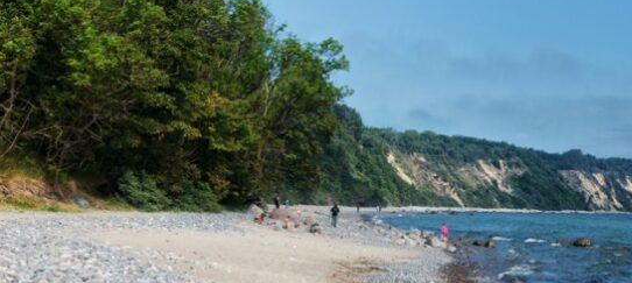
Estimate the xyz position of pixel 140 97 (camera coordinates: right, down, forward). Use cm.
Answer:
(-1015, -263, 4180)

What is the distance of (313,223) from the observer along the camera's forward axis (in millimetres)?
46683

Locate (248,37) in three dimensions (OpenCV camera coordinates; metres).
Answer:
(-5.80, -9.15, 61.49)

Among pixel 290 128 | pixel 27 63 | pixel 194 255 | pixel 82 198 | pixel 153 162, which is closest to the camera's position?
pixel 194 255

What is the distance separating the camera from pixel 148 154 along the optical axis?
158 ft

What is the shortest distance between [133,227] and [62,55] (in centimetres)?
1234

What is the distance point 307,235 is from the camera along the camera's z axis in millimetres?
39754

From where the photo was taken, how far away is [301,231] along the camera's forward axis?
141 ft

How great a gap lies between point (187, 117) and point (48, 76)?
1077cm

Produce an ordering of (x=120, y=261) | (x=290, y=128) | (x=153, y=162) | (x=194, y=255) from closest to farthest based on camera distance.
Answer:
(x=120, y=261) < (x=194, y=255) < (x=153, y=162) < (x=290, y=128)

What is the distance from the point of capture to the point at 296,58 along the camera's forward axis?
63.3m

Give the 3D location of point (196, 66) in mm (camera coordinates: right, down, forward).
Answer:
(-7787, -4957, 46636)

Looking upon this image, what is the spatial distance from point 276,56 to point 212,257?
140 feet

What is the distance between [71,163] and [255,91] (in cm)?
2261

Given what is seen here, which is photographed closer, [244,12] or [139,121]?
[139,121]

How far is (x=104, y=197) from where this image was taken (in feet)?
147

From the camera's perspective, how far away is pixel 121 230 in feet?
89.7

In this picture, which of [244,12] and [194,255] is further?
[244,12]

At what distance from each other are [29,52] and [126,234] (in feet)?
35.1

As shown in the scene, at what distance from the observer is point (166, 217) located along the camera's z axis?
126 feet

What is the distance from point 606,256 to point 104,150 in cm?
3347

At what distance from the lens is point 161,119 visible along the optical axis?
150 ft

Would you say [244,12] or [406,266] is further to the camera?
[244,12]
